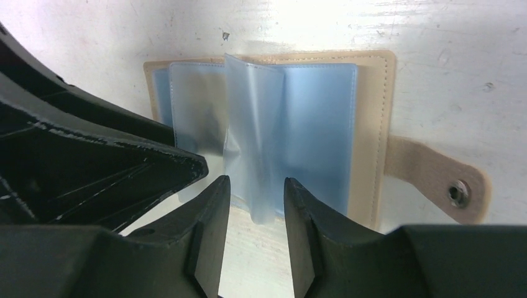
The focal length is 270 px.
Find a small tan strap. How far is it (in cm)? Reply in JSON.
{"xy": [440, 175], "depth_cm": 11.4}
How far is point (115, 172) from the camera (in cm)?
13.1
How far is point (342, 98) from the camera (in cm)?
13.8
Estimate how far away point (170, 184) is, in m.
0.152
